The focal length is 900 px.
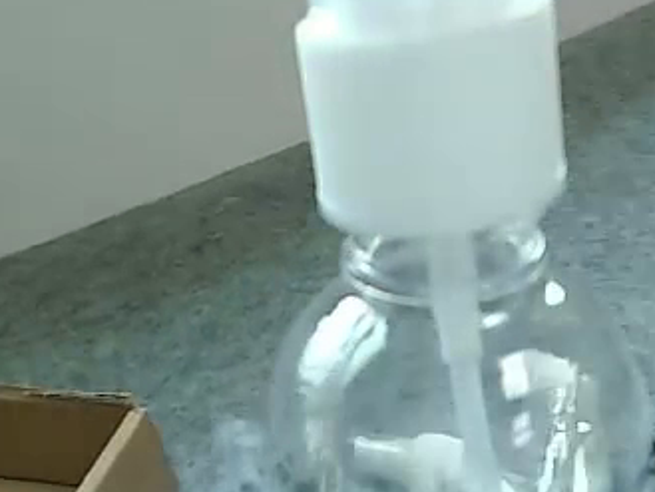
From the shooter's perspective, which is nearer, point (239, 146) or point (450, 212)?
point (450, 212)

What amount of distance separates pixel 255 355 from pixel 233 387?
0.76 inches

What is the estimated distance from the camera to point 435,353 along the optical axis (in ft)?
0.314

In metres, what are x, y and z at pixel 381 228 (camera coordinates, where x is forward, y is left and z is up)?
(0.089, -0.005, 0.002)

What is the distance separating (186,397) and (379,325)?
0.253m

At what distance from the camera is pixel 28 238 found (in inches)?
17.89

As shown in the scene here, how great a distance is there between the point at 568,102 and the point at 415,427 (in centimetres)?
42.5

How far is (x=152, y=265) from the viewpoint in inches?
16.98

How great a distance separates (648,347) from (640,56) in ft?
0.888

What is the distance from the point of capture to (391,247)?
0.091 m

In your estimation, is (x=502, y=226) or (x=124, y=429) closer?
(x=502, y=226)

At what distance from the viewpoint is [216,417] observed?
32.4cm

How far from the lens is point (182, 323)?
1.256 feet

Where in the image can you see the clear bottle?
(530, 447)

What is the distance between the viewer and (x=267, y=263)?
412 mm

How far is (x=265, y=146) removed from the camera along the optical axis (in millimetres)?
486

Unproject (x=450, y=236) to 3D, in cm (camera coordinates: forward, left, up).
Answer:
(8.9, -1.2, 0.1)

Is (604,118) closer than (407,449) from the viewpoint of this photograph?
No
